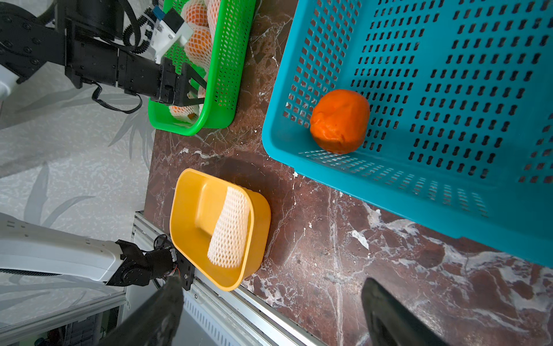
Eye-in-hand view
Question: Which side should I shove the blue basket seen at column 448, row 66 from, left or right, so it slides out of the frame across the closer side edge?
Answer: left

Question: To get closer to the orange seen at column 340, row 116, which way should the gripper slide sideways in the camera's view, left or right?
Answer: right

